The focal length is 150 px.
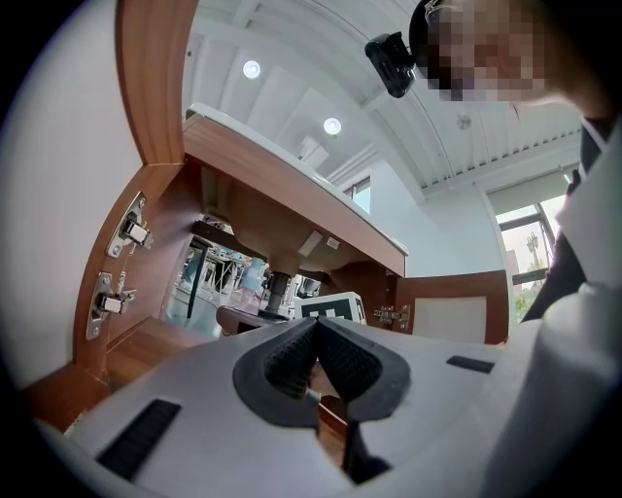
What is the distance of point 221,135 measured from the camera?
149mm

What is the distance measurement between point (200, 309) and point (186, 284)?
2.191ft

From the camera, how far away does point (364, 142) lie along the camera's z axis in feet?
12.83

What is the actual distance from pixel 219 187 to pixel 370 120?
76.30 inches

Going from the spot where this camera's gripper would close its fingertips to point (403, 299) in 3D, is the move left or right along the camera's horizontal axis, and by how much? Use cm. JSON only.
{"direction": "right", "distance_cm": 22.9}

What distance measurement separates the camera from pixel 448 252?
1.69 meters

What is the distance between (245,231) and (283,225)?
0.10m

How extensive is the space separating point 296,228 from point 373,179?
13.607 ft

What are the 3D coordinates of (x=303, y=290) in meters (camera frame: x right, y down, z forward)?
(-0.173, 0.846, 2.688)

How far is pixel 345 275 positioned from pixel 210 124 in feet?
1.90

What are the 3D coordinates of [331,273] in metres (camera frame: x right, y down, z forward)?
(0.084, 0.126, 0.640)

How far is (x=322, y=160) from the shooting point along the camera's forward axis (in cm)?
473.9

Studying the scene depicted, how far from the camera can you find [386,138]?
1.52 meters

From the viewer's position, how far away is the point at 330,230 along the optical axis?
23.2cm

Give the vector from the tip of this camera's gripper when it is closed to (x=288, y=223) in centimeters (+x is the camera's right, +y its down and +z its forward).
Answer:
(-5.6, -9.7, 17.2)

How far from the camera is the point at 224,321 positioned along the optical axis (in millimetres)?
161

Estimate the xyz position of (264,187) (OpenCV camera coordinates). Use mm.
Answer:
(-62, -75, 177)

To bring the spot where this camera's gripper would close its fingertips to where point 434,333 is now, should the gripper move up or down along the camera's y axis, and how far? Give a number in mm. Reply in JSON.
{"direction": "down", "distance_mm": 148}

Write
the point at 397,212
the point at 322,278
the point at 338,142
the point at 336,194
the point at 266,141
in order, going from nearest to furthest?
the point at 266,141
the point at 336,194
the point at 322,278
the point at 397,212
the point at 338,142

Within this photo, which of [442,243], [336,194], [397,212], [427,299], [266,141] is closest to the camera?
[266,141]

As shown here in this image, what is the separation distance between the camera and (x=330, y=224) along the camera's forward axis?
0.23 metres

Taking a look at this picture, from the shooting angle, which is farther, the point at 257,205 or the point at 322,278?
the point at 322,278

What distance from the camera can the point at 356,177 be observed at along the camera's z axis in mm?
4519

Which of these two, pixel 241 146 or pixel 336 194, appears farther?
pixel 336 194

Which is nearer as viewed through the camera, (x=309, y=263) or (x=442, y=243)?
(x=309, y=263)

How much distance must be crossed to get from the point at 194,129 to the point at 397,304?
0.53 metres

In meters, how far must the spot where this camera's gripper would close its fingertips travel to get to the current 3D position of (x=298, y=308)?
0.04
